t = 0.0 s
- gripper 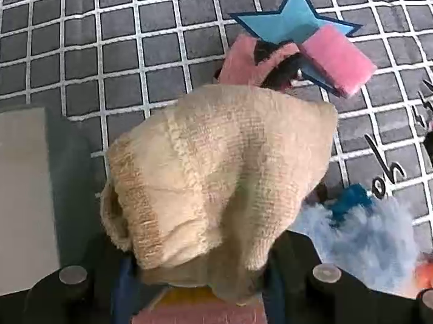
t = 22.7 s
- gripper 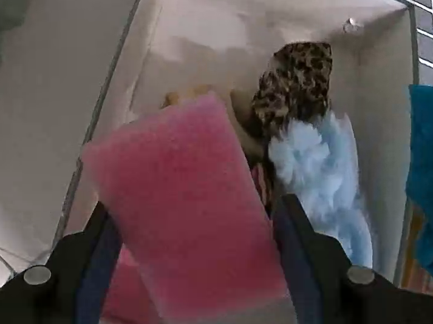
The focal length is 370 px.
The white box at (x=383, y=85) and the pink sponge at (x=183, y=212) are 0.23 meters apart.
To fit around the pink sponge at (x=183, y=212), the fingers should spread 0.04 meters.
